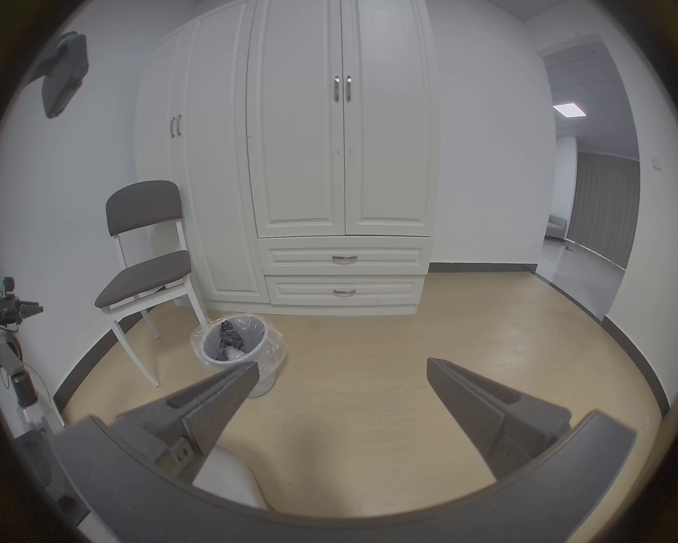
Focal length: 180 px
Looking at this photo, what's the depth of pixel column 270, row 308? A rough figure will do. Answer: roughly 97 cm
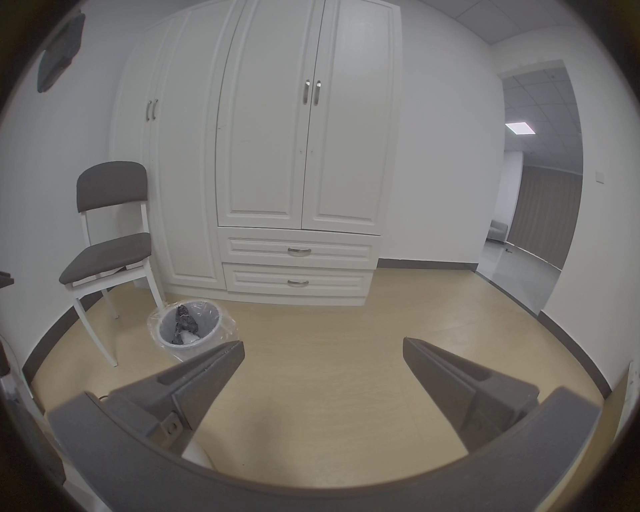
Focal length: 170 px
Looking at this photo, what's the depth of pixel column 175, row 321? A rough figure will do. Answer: roughly 47 cm
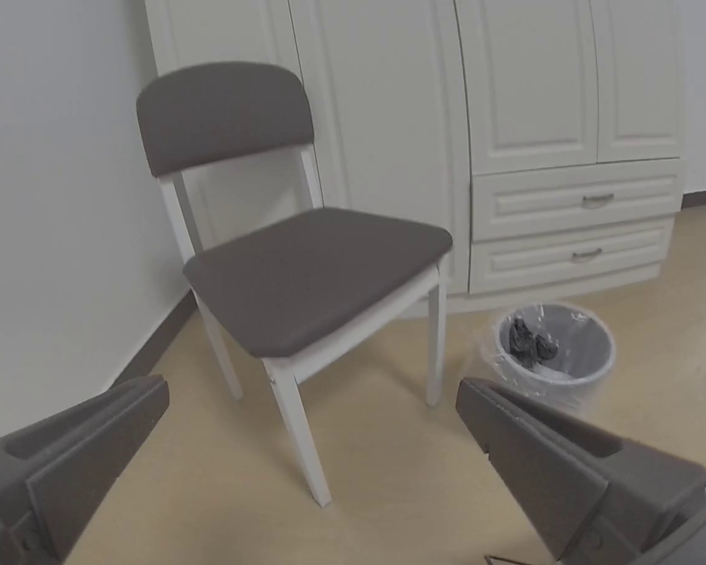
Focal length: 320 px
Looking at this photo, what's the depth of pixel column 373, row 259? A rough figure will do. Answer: roughly 48 cm
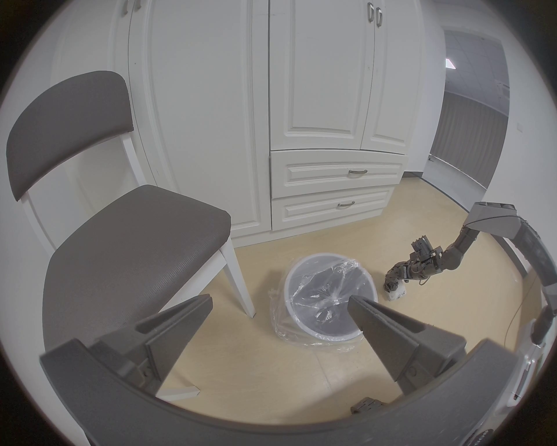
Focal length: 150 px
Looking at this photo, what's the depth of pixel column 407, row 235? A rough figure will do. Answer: roughly 80 cm
